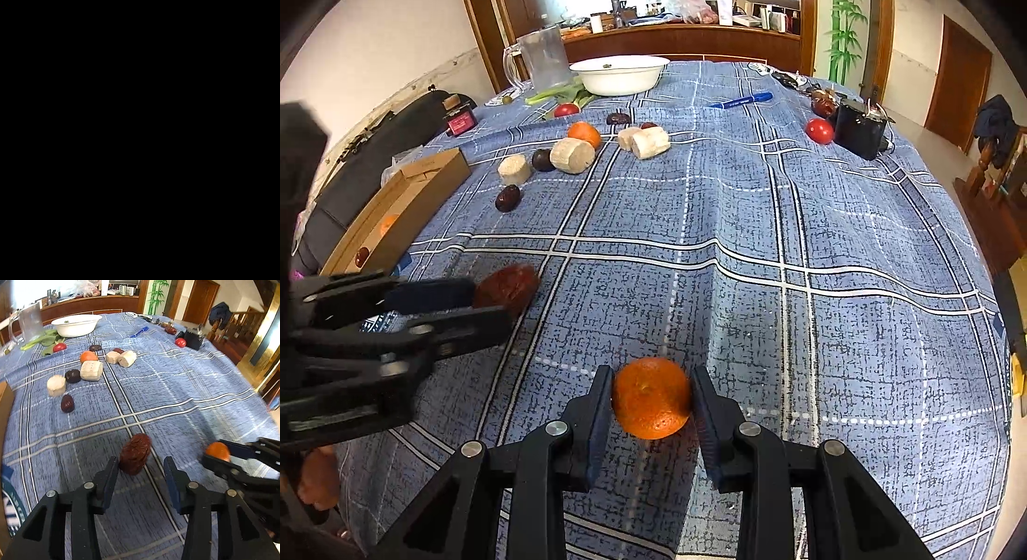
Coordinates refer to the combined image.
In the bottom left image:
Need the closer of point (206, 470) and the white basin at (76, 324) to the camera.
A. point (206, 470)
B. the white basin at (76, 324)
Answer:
A. point (206, 470)
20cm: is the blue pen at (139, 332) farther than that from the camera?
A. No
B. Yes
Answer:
B. Yes
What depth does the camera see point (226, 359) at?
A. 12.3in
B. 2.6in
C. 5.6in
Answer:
A. 12.3in
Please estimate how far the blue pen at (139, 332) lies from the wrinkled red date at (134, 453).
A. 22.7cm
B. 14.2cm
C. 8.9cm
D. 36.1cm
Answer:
D. 36.1cm
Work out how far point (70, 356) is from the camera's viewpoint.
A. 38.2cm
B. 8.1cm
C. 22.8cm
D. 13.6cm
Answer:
C. 22.8cm
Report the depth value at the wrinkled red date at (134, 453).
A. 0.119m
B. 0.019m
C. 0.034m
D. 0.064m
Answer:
A. 0.119m
